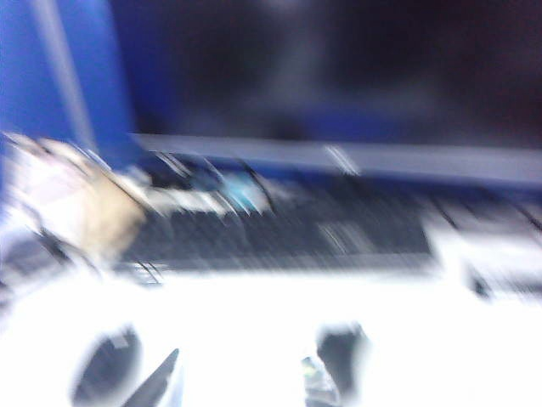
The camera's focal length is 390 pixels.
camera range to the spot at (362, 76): 421mm
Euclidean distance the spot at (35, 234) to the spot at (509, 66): 619mm
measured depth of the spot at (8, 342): 440mm
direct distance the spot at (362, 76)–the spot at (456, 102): 101mm
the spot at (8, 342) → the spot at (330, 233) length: 400mm
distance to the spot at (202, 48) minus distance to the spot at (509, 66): 97mm
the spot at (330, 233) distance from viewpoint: 509mm
